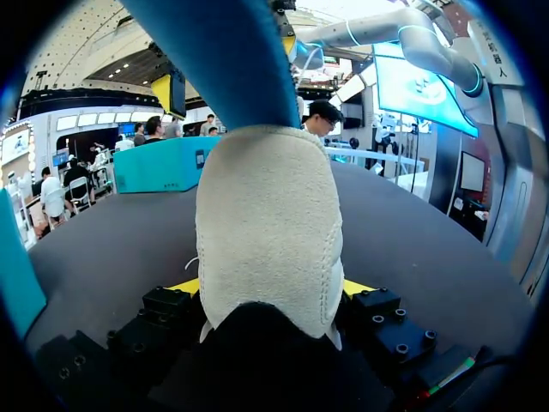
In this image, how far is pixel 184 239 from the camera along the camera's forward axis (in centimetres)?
21.8

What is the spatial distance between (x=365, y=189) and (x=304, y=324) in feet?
1.57

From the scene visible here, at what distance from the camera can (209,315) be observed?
6.0 cm

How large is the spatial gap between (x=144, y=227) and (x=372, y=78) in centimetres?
562.6

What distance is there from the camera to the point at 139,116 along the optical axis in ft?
16.09

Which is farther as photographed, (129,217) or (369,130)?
(369,130)

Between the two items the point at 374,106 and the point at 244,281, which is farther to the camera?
the point at 374,106

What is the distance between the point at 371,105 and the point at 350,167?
4.92 m

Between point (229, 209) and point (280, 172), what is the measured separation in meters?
0.02

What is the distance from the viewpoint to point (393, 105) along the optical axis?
3.190 feet

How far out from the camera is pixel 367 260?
17.7cm

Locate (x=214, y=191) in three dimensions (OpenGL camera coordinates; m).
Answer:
(-0.022, 0.007, -0.065)

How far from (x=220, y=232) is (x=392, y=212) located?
0.35 meters

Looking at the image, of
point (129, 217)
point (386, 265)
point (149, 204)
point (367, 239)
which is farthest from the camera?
point (149, 204)

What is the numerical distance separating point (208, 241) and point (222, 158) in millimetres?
32

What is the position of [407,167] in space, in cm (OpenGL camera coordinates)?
(206.9, 65.3, -216.1)

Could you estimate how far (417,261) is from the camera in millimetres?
162

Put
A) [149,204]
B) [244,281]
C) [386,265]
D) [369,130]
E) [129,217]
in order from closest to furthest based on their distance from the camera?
[244,281], [386,265], [129,217], [149,204], [369,130]

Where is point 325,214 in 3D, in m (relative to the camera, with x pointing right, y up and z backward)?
(0.019, -0.001, -0.062)

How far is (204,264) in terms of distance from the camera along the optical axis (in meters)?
0.06

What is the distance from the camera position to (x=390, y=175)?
282.3cm

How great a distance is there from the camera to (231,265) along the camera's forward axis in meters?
0.06

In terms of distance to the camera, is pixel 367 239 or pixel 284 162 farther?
pixel 367 239
